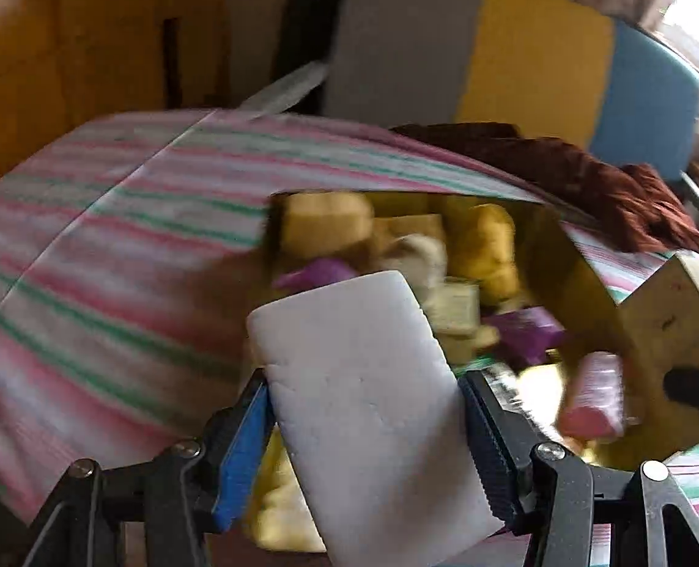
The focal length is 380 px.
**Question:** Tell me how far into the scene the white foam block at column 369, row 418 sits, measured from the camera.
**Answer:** 0.101 metres

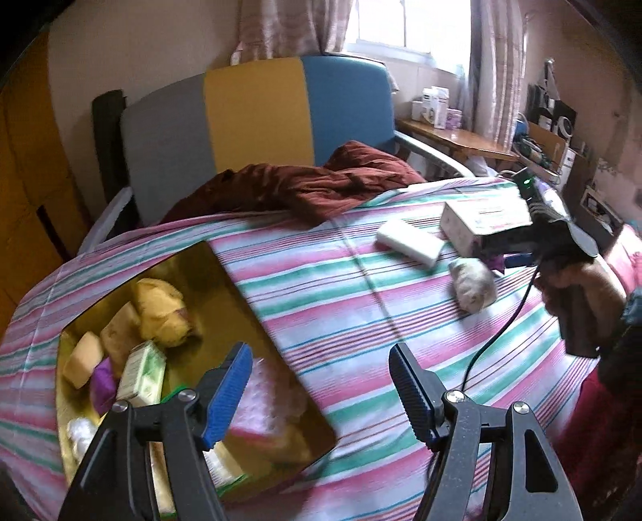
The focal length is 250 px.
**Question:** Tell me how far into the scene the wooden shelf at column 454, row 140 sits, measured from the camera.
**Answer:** 0.823 metres

